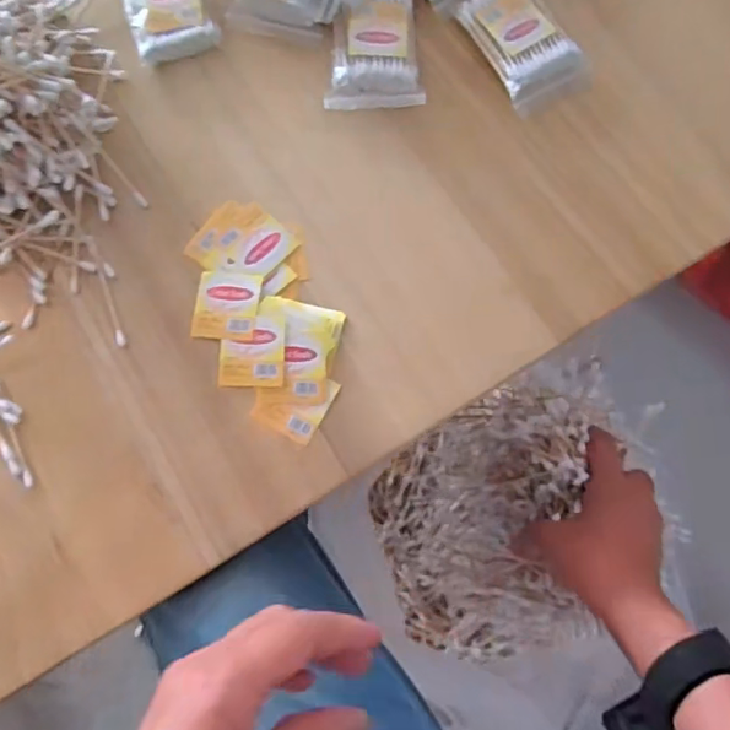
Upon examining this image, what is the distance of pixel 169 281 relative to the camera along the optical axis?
433 mm

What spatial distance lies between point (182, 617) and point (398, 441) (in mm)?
158

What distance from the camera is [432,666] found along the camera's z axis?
0.709m

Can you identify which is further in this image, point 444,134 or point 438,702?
point 438,702

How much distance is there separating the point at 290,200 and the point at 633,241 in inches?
8.64

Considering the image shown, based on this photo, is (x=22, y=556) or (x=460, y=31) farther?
(x=460, y=31)

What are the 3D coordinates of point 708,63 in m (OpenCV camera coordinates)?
(0.235, -0.207, 0.489)

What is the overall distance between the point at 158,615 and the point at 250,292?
0.193 metres

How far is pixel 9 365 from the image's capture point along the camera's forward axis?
1.349 ft

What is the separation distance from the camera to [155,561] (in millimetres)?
390

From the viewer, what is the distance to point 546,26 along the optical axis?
474 mm

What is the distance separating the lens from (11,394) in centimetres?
40.7

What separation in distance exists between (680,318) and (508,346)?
25.60 inches

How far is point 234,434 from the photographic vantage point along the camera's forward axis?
411mm

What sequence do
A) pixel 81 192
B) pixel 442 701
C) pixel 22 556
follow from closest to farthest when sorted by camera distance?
pixel 22 556, pixel 81 192, pixel 442 701

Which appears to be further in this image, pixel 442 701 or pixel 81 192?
pixel 442 701

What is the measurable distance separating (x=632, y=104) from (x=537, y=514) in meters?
0.300

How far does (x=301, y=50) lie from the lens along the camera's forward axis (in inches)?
18.61

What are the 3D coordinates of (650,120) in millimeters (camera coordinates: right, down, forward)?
(191, -164, 476)

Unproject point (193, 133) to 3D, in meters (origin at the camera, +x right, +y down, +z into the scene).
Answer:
(-0.116, -0.156, 0.461)

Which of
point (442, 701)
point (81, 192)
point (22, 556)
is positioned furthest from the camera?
point (442, 701)

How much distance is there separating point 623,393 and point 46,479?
0.820 meters

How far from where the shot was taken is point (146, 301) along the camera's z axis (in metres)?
0.428
